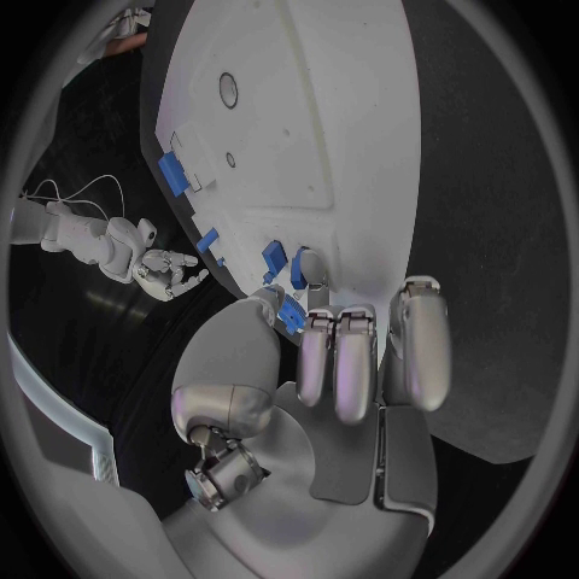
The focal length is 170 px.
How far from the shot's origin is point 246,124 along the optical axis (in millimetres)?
91

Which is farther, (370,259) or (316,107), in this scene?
(370,259)

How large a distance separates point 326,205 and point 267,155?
5.1 centimetres

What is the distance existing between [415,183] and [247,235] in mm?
181

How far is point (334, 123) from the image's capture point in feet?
0.224

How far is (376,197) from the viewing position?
8.1 centimetres

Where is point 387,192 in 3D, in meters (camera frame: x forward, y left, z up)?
(0.075, -0.052, 0.043)

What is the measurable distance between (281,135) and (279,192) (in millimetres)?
37

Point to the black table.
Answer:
(481, 241)

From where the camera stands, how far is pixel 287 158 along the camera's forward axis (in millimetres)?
93

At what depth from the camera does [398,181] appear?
68 millimetres

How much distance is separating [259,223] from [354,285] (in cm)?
10.3

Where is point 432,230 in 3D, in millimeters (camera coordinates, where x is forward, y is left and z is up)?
(72, -80, 27)

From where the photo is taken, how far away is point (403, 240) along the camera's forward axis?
85 millimetres

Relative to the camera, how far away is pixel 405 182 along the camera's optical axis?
6.6 centimetres

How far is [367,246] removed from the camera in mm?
105

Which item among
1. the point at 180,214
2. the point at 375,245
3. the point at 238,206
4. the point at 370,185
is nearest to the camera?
the point at 370,185

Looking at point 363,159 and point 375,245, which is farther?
point 375,245

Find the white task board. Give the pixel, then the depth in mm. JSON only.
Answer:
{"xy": [351, 134], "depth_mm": 67}
